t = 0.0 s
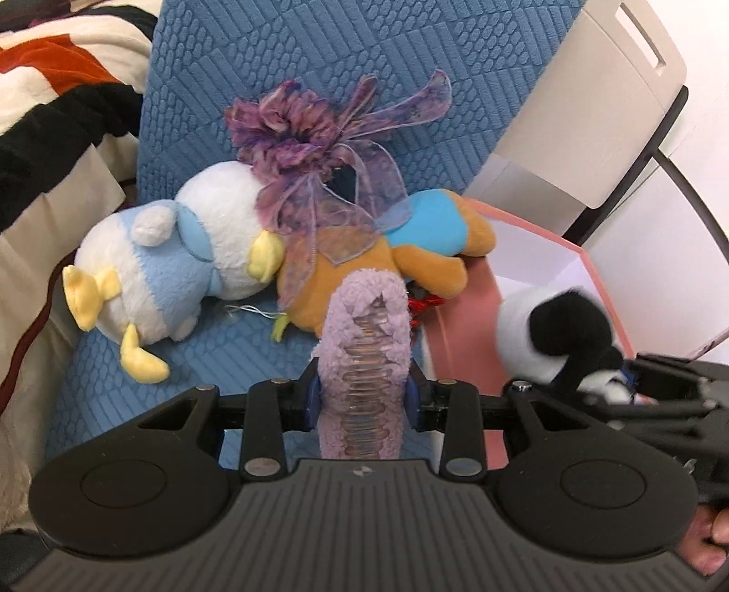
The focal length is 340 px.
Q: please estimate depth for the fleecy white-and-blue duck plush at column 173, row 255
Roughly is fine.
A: 22 cm
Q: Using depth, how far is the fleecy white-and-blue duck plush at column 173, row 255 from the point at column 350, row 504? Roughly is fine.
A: 23 cm
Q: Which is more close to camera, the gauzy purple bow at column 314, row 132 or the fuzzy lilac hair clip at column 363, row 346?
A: the fuzzy lilac hair clip
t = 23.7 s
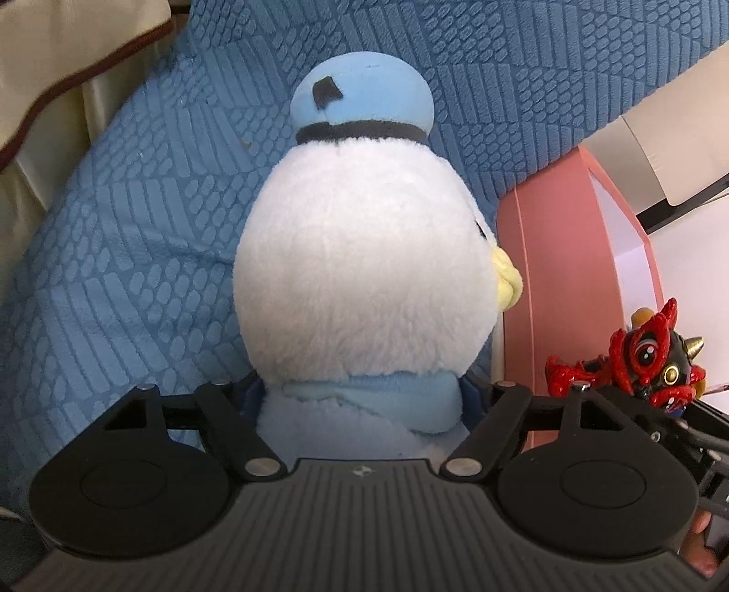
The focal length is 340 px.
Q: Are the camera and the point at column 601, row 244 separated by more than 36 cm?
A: no
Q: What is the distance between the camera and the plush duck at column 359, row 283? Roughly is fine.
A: 10 cm
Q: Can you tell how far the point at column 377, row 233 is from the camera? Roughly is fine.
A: 10 cm
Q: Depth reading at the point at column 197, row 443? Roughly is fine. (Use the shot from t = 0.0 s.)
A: 6 cm
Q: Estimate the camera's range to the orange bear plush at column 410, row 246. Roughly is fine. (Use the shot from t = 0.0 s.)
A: 28 cm
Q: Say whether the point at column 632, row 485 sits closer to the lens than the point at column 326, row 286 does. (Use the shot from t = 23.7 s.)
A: yes
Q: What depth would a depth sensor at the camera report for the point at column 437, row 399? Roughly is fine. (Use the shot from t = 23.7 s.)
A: 11 cm
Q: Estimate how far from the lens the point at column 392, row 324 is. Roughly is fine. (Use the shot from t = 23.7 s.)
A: 10 cm
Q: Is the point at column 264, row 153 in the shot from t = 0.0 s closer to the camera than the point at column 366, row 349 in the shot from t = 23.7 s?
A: no
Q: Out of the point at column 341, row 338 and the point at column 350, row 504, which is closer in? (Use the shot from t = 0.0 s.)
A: the point at column 350, row 504
